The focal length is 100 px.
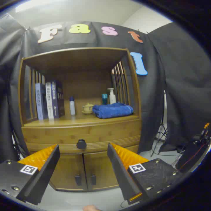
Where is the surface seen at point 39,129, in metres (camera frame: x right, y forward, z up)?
(-0.261, 0.310, -0.112)

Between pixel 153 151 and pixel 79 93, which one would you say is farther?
pixel 153 151

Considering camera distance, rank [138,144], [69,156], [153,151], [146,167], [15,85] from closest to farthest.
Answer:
[146,167], [69,156], [138,144], [15,85], [153,151]

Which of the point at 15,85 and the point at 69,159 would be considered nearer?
the point at 69,159

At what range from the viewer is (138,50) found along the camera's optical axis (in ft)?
3.150

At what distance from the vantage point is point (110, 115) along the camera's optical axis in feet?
1.463

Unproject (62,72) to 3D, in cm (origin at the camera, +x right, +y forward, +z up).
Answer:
(-31.8, 64.5, 30.1)

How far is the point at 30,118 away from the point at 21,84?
221 mm

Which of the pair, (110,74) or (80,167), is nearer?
(80,167)

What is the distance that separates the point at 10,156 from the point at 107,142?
111.9 centimetres

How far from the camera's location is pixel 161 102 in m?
1.118

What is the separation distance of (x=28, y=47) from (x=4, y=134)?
3.731ft

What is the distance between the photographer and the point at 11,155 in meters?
0.520

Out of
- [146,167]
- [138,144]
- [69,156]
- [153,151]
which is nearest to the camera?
[146,167]

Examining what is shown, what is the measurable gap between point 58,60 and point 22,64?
0.207 m

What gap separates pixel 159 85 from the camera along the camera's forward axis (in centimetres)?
108.2

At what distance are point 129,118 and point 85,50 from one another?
432 millimetres

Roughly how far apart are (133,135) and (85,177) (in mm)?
377

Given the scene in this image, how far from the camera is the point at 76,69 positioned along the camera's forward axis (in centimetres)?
65.8

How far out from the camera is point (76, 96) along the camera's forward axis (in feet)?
2.695

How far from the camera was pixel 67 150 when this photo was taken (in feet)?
1.130

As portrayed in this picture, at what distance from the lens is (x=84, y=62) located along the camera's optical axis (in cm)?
55.1

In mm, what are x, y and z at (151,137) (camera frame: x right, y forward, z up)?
(657, 1149, -486)
